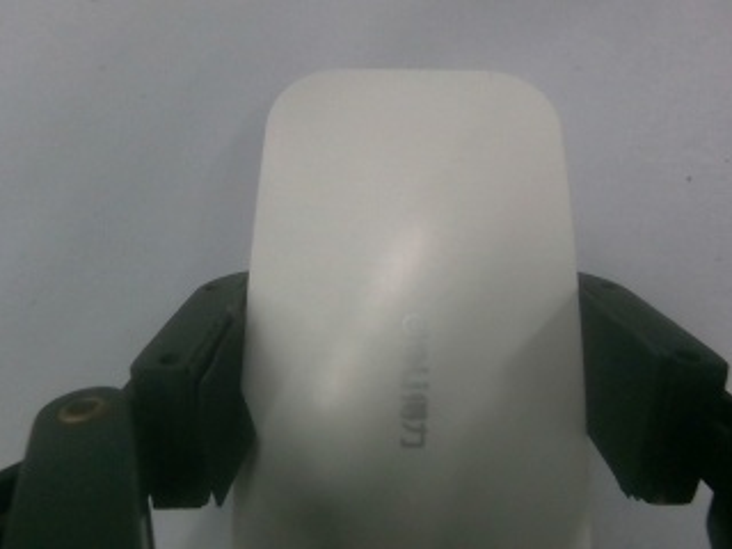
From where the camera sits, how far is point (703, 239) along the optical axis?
0.414 feet

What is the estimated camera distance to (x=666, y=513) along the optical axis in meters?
0.12

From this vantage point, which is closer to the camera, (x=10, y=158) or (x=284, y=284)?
(x=284, y=284)

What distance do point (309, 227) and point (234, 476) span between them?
44 mm

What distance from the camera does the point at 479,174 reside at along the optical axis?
3.64 inches

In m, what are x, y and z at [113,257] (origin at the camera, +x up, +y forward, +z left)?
(0.004, 0.128, 0.066)

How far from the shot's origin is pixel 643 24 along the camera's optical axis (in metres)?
0.14

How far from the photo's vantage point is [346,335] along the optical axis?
8.5 centimetres

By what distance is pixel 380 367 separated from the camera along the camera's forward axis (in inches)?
3.31

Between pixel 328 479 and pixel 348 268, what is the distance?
35mm

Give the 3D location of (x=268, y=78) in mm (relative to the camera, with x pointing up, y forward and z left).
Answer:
(55, 139, 27)

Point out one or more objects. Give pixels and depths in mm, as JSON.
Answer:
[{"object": "eraser", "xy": [410, 332], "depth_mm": 85}]

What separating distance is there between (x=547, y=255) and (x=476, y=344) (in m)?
0.02

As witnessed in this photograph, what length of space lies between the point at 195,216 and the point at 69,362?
0.158 ft

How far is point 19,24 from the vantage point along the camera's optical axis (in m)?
0.14

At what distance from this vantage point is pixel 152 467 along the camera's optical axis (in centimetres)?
7.0

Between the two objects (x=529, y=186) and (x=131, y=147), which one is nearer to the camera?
(x=529, y=186)
